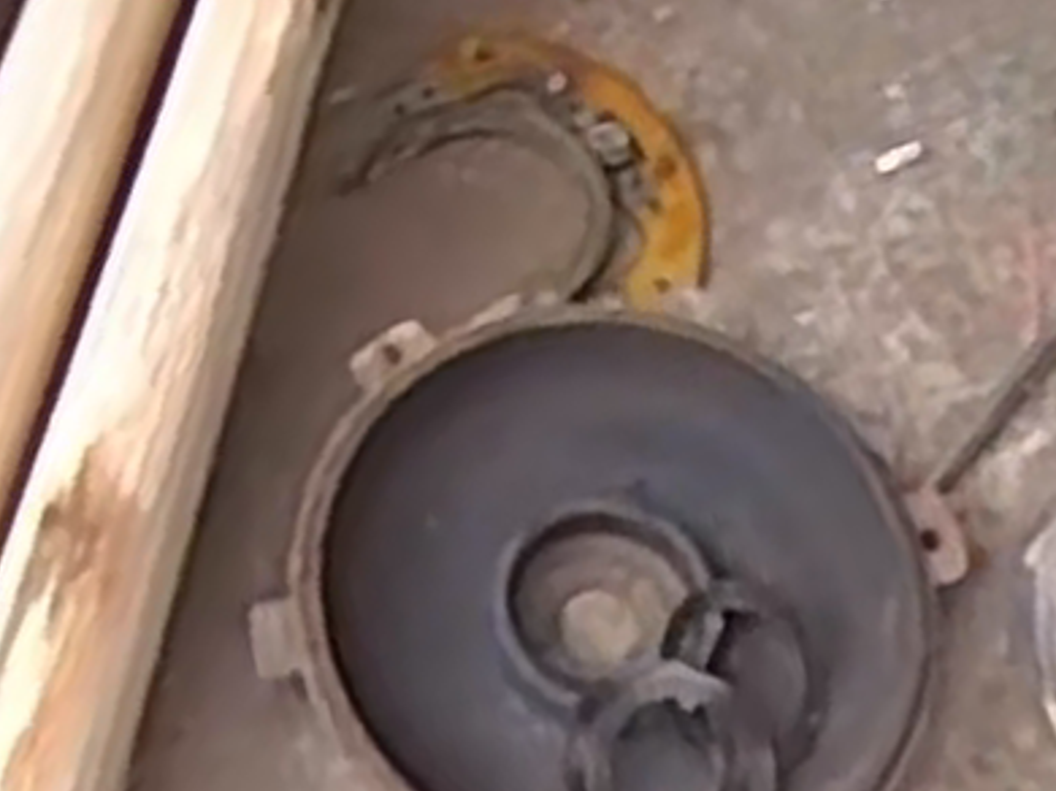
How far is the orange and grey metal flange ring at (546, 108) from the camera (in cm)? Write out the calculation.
Edge pixels: (370, 103), (711, 260)
Actual span ≈ 10.7 cm
Apparent span = √((711 − 370)² + (260 − 103)²) = 375 px
Focal length ≈ 2150 px
Depth = focal length × actual span / apparent span = 2150 × 10.7 / 375 = 61.3 cm
